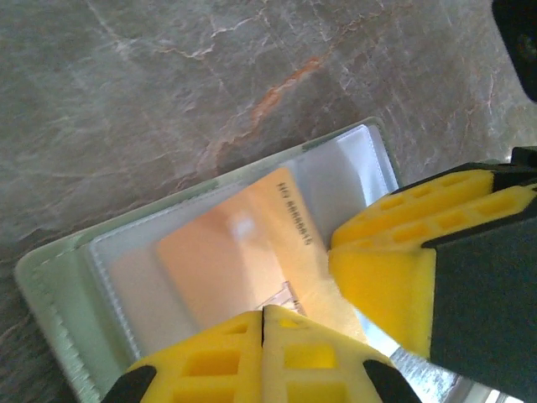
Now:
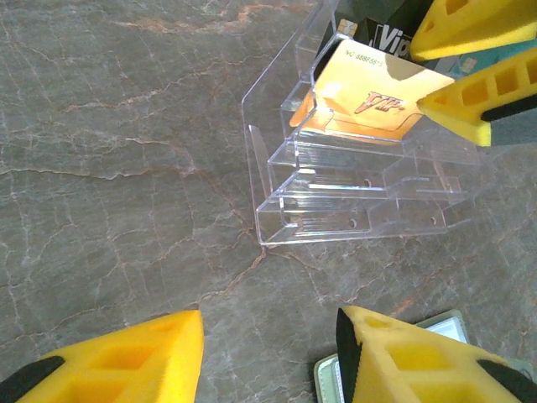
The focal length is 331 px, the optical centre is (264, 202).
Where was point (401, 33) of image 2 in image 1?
moved
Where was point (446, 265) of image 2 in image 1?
[371, 14]
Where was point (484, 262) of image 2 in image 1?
[422, 17]
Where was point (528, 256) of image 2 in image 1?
[471, 17]
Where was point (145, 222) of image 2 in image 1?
out of view
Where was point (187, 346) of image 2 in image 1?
on the gripper
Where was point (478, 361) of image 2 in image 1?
on the gripper
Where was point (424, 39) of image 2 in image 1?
moved
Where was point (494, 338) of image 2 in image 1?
[439, 119]
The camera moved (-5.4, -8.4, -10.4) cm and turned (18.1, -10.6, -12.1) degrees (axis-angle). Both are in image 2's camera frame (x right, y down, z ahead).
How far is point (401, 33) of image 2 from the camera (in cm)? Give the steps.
Same point in image 1: it moved, so can't triangulate
Estimated depth ≈ 17.7 cm
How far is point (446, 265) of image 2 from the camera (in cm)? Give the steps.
Same point in image 1: (371, 14)
Lens distortion: small
Without the rotation = (371, 14) rotated by (-18.1, 10.6, 12.1) degrees = (454, 155)
Parallax in y = 155 − 265 = -110 px
Pixels from centre = 155 − 202 = -47 px
Depth = (focal length × move down − pixels from centre × move ahead) ÷ parallax = (331 × (-8.4) − (-47) × (-10.4)) ÷ (-110) = (-2780.4 − 488.8) ÷ (-110) = -3269.2 ÷ (-110) = 29.7 cm
